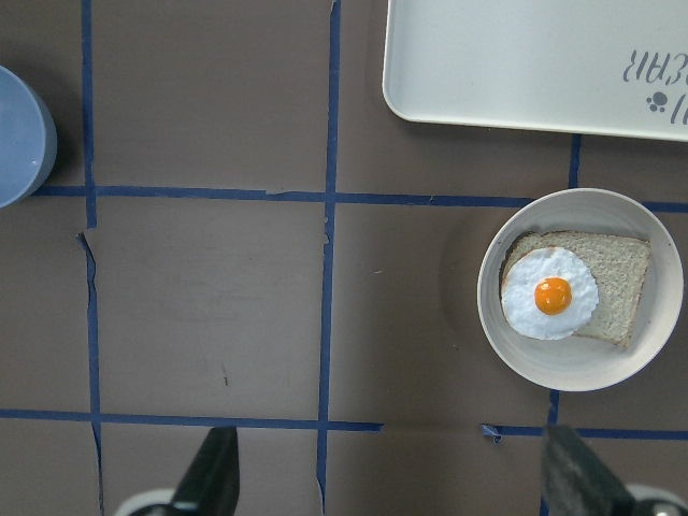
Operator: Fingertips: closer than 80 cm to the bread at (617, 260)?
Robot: Yes
